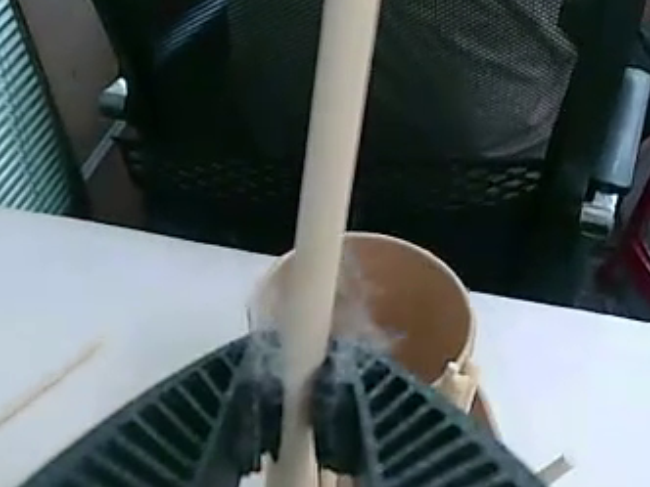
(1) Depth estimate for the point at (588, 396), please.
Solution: Approx. 19.7 in.
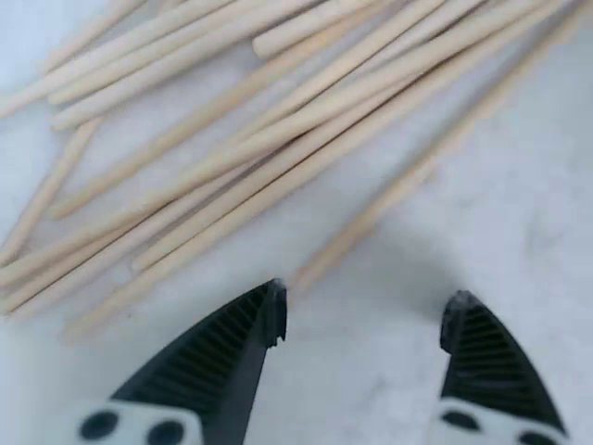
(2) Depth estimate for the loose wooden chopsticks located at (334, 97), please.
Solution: Approx. 5.6 in.
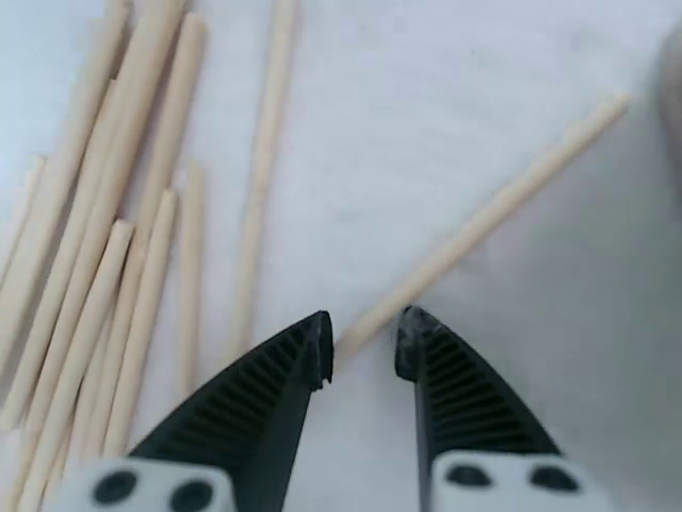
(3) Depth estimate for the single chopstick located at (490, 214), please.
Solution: Approx. 5.4 in.
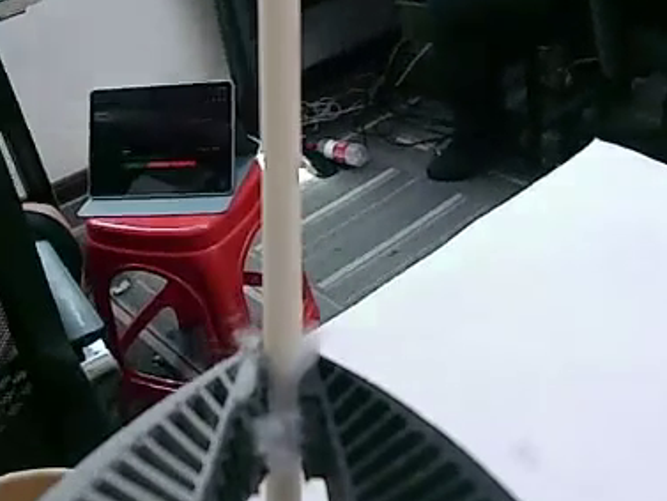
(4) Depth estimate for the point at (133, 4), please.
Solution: Approx. 77.6 in.
